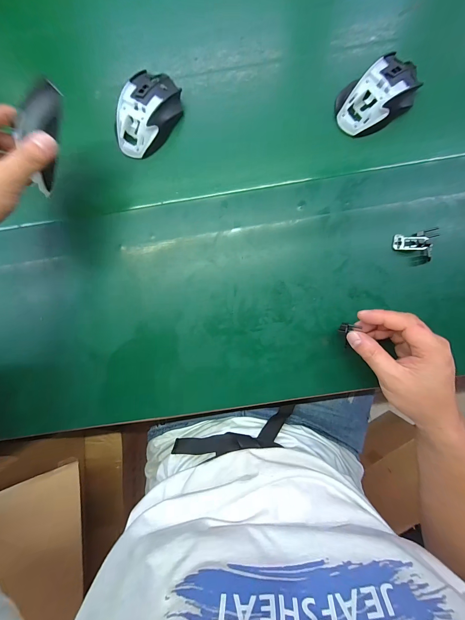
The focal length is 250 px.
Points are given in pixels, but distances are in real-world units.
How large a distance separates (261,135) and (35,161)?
287 mm

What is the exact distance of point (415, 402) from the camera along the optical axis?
0.28 m

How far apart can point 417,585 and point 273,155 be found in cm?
49.5

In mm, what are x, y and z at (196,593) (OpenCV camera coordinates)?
(-28, 223, 199)

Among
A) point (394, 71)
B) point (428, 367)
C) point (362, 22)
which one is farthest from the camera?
point (362, 22)

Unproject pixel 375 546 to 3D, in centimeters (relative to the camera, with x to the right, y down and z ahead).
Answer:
(13.6, 22.7, 24.3)

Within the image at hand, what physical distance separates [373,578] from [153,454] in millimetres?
368

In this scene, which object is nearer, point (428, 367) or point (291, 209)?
point (428, 367)

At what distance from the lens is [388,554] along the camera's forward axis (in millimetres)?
237

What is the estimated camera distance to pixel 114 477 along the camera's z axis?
575mm

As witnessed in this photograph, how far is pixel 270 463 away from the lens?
1.049 ft

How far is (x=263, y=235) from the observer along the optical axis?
1.171 ft

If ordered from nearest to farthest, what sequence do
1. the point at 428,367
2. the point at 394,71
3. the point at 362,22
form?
the point at 428,367 < the point at 394,71 < the point at 362,22

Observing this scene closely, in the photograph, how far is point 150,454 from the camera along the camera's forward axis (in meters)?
0.48

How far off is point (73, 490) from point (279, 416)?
1.037ft

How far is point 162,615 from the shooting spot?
7.36 inches

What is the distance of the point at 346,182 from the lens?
0.35 m

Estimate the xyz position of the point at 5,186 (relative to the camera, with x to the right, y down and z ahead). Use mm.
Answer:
(-220, -120, 246)

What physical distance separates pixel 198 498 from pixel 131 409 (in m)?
0.15

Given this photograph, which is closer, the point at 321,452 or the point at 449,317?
the point at 449,317

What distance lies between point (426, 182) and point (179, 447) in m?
0.54

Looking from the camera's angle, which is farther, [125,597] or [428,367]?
[428,367]

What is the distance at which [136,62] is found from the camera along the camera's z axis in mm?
716
